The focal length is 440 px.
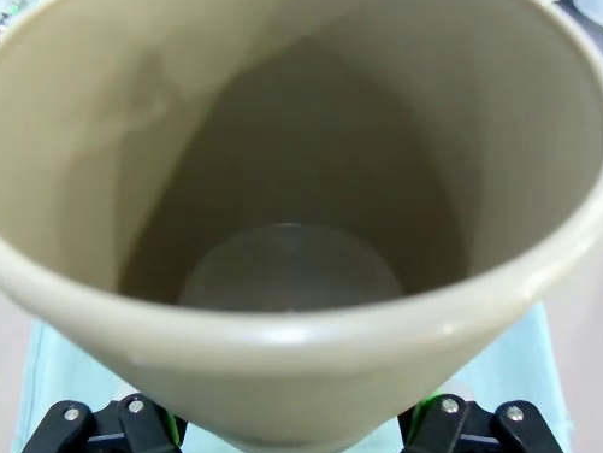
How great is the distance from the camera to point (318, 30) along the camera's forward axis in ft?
0.356

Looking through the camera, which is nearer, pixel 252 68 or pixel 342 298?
pixel 252 68

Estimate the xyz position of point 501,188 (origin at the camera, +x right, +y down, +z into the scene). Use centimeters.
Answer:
(4.5, -0.8, 9.1)

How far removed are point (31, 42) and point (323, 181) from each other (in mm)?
100

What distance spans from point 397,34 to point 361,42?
1.0 centimetres

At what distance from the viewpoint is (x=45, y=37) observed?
0.074 meters

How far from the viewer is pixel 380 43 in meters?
0.106

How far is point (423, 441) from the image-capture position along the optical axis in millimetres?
86

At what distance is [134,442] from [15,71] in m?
0.081

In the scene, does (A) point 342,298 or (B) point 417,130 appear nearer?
(B) point 417,130

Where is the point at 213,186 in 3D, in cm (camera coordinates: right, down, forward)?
(-2.8, -1.3, 13.9)

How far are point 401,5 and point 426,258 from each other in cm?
7.3

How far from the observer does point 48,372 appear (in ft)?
0.771

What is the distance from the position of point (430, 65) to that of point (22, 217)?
0.321 feet

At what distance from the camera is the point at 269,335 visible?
0.043 meters

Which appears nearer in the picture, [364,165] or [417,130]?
[417,130]

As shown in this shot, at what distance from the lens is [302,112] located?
127mm

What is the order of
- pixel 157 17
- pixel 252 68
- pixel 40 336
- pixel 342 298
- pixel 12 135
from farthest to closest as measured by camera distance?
1. pixel 40 336
2. pixel 342 298
3. pixel 252 68
4. pixel 157 17
5. pixel 12 135

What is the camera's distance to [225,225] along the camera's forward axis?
0.154 m

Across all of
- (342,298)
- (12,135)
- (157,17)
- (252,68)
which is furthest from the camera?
(342,298)

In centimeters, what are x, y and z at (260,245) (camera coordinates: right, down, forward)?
(-1.5, 0.7, 15.9)

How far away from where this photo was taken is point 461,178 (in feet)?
0.349

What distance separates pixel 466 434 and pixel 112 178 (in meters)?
0.107
